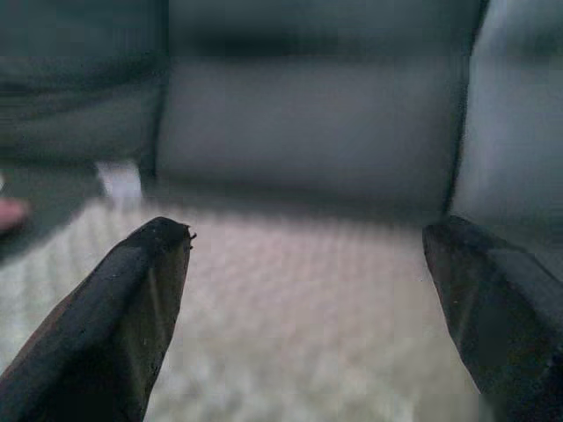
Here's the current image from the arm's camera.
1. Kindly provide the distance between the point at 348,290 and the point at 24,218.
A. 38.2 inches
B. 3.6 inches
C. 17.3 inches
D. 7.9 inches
C
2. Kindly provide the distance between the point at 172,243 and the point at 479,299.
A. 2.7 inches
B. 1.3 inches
A
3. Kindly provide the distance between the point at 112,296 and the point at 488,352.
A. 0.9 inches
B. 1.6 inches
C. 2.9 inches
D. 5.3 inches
C
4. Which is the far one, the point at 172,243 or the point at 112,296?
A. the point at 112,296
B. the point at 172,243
B
